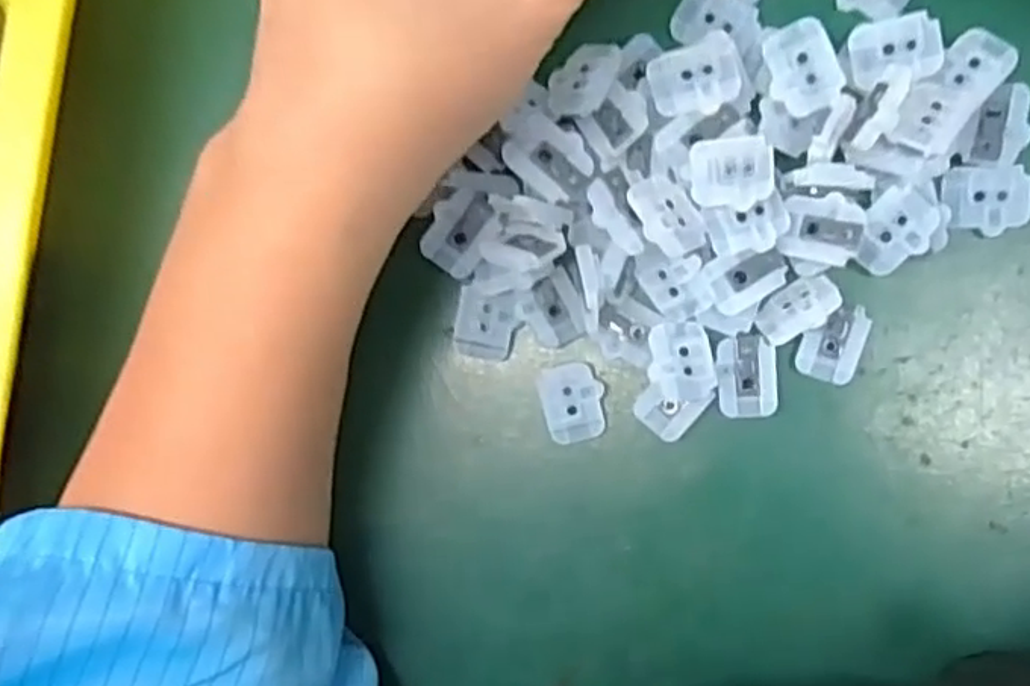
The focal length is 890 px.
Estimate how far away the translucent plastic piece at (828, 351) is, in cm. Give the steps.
Opposite edges: (856, 306), (828, 383)
True size ≈ 2.2 cm
Apparent size = √((856 − 828)² + (383 − 306)²) = 82 px
Distance from the camera = focal length × true size ÷ apparent size = 890 × 2.2 ÷ 82 = 23.9 cm
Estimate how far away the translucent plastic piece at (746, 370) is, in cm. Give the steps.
Opposite edges: (746, 333), (746, 419)
True size ≈ 2.3 cm
Apparent size = 419 − 333 = 86 px
Distance from the camera = focal length × true size ÷ apparent size = 890 × 2.3 ÷ 86 = 23.8 cm
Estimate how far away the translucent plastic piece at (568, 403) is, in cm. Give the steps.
Opposite edges: (572, 362), (572, 445)
True size ≈ 2.3 cm
Apparent size = 445 − 362 = 83 px
Distance from the camera = focal length × true size ÷ apparent size = 890 × 2.3 ÷ 83 = 24.7 cm
